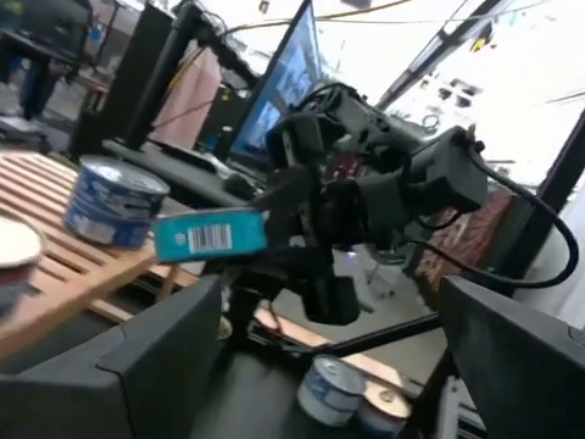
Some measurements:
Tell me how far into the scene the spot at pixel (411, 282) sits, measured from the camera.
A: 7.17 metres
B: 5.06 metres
B: 5.06 metres
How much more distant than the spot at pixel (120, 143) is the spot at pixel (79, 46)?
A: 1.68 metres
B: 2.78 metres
B: 2.78 metres
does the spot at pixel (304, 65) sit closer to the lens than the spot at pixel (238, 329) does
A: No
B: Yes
A: No
